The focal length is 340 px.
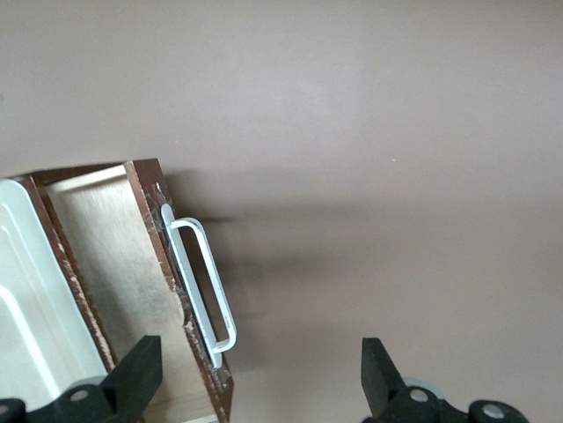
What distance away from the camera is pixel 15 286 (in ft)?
0.923

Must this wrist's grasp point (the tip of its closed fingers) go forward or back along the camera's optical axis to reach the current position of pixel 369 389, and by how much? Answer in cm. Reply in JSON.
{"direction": "back", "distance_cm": 2.9}

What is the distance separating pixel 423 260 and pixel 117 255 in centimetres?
46.4

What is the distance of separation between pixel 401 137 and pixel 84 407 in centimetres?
51.9

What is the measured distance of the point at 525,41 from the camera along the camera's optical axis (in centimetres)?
49.6

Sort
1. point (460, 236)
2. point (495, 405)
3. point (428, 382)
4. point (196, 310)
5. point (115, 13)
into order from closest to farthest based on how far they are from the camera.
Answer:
point (495, 405) → point (196, 310) → point (115, 13) → point (460, 236) → point (428, 382)

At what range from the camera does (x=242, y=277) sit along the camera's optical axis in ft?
1.876

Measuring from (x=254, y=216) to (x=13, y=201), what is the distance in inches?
12.38

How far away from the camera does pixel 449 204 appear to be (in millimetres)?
550

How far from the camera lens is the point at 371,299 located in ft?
1.926

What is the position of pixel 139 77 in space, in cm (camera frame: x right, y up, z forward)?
(-21.1, 20.2, 49.5)

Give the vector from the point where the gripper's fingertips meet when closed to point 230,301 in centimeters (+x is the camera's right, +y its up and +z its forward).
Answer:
(-8.0, -9.3, 41.8)

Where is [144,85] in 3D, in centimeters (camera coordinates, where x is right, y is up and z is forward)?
(-20.4, 19.1, 49.8)

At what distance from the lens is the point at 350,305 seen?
1.932ft

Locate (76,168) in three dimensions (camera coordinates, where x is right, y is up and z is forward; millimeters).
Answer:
(-232, 53, 381)

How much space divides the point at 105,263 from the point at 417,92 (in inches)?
19.06

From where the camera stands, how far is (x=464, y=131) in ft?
1.718

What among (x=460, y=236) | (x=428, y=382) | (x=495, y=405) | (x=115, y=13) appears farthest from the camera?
(x=428, y=382)

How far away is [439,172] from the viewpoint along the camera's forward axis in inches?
21.17

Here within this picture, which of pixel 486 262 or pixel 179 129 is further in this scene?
pixel 486 262

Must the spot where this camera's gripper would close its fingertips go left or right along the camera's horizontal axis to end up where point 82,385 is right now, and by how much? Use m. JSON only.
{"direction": "left", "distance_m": 0.050}

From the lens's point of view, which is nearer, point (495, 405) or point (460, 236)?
point (495, 405)

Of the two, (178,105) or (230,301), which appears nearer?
(178,105)

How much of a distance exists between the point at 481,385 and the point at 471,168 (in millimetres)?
409

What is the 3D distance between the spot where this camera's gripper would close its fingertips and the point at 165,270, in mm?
165

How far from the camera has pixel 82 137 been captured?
1.681 feet

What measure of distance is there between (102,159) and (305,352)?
1.529ft
